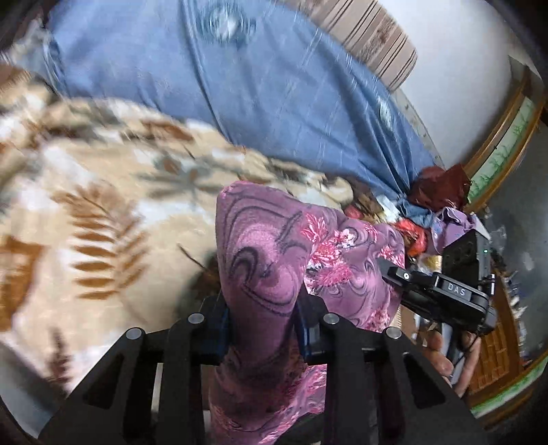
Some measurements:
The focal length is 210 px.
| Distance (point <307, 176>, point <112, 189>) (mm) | 481 |
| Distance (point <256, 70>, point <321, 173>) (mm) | 350 |
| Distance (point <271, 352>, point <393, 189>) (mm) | 868 |
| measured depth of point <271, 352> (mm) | 84 |
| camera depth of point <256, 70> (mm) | 426 |
